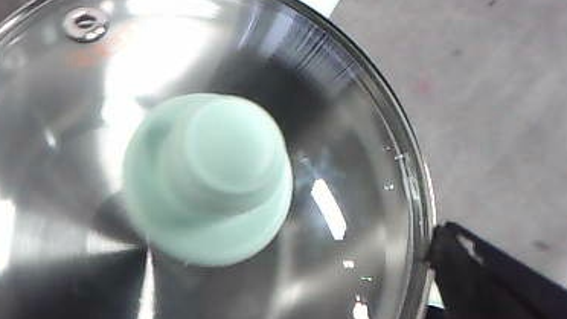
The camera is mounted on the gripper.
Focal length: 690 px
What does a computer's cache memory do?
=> It keeps recently or often used data close to the processor so that it can be reached faster.
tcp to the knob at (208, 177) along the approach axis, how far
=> Approximately 1.8 inches.
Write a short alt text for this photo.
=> Close-up from above of a shiny metal pot or pan with a clear lid and a pale mint green knob.
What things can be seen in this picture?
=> Clear lid, mint green knob, metal cookware, small metal-rimmed vent, black gripper part, grey surface
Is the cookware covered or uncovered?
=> It is covered with a lid.
